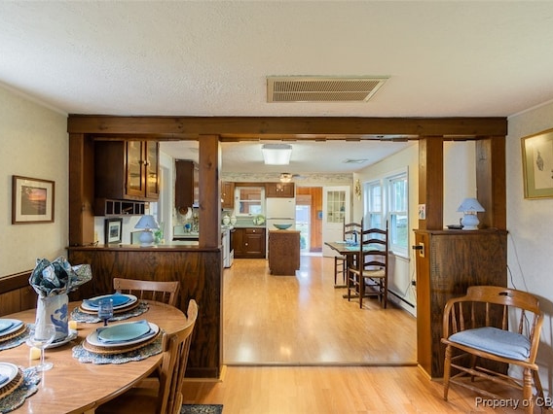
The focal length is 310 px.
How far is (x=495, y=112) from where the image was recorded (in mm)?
2476

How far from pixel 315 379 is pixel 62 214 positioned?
2.44m

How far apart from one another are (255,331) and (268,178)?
5101 millimetres

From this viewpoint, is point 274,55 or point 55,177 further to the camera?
point 55,177

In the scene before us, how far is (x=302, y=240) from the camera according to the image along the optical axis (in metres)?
9.40

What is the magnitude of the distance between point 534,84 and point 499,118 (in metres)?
0.72

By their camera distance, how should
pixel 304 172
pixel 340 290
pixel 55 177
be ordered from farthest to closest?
pixel 304 172 > pixel 340 290 > pixel 55 177

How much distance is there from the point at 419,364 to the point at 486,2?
105 inches

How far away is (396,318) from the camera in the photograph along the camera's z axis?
3984 mm

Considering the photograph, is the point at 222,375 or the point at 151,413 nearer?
the point at 151,413

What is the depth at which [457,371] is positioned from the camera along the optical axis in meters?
2.57

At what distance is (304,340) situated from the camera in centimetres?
323

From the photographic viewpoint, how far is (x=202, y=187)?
8.39 feet

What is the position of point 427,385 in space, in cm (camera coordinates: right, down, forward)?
(118, 140, 247)

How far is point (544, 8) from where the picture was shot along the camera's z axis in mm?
1218

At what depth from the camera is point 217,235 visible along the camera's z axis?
101 inches

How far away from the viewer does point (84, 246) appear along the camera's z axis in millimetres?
2559

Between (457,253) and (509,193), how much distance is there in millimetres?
658

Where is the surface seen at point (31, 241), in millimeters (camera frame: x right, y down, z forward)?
(-1735, 244, 2159)

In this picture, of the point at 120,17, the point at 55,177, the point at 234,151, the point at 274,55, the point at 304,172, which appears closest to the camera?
the point at 120,17

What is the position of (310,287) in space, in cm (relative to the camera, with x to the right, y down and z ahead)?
(58, 141, 547)

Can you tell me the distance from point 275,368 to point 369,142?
262 cm

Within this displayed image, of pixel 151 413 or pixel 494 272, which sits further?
pixel 494 272
